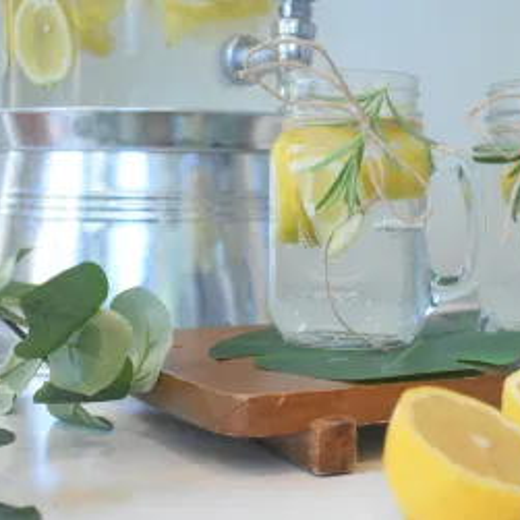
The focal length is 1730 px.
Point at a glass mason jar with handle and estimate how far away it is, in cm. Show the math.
Position in the image: (357, 216)
Edges: (355, 71), (359, 347)
Span in the image = √((359 - 355)² + (347 - 71)²) = 276 px
Actual span ≈ 13.4 cm
Distance = focal length × actual span / span in the image = 1730 × 13.4 / 276 = 84.0 cm
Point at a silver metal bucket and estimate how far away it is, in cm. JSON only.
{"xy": [137, 208], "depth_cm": 93.6}
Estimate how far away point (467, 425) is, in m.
0.68
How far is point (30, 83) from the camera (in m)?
0.97
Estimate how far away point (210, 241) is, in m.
0.95
